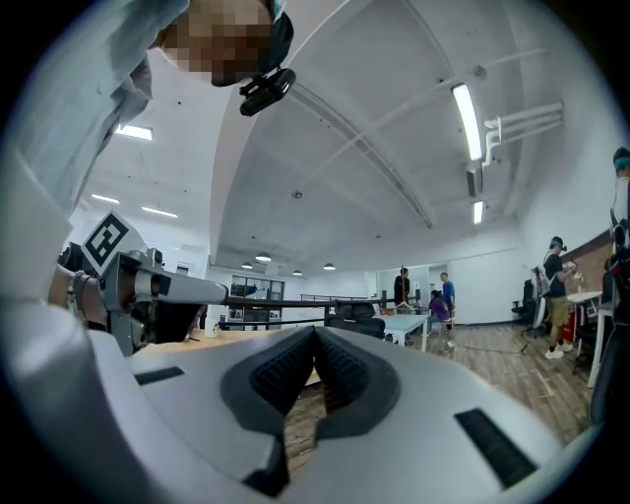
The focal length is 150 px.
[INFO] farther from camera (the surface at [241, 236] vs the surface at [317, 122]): the surface at [241, 236]
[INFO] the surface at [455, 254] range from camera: 3.54 metres
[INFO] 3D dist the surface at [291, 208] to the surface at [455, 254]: 5.12 metres
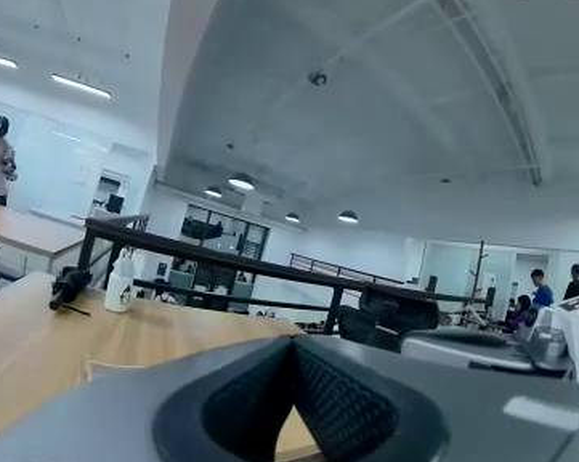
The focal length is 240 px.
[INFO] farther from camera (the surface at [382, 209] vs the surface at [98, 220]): the surface at [382, 209]
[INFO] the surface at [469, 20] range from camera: 1.37 metres
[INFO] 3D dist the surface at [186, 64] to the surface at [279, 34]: 1.55 metres
